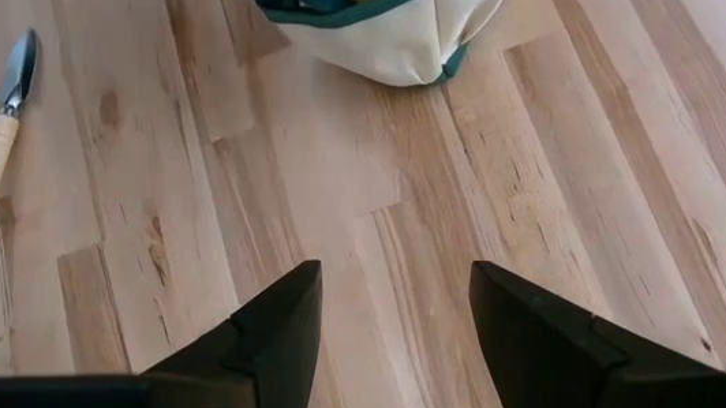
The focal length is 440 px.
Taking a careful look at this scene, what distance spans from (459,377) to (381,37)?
0.202 metres

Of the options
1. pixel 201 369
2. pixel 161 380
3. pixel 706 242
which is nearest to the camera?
pixel 161 380

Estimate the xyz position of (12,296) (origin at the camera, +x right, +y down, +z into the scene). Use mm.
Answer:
(-267, 71, 335)

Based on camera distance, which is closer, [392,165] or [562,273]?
[562,273]

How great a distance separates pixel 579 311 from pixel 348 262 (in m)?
0.223

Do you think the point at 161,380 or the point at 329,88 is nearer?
the point at 161,380

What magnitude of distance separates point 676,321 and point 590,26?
0.191 m

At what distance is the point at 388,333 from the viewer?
283mm

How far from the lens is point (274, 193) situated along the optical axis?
1.020 feet

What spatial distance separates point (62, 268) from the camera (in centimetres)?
33.1

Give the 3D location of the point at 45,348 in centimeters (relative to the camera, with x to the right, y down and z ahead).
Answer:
(-23.3, 10.6, 32.3)

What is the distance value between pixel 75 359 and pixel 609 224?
0.375m

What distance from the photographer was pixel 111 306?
1.048 feet

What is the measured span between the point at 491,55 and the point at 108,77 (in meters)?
0.295

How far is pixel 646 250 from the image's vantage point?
0.264 metres

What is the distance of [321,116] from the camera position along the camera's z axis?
314 millimetres

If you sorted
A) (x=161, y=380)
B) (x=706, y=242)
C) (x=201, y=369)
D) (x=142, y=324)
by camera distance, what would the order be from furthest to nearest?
1. (x=142, y=324)
2. (x=706, y=242)
3. (x=201, y=369)
4. (x=161, y=380)

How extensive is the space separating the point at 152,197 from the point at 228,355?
0.984 feet

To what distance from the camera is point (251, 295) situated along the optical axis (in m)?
0.302

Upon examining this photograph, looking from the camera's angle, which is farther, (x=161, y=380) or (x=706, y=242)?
(x=706, y=242)

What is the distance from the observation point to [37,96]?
36.1 cm

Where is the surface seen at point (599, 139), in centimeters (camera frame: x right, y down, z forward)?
(14.9, -4.0, 27.8)

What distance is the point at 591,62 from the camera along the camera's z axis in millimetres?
287
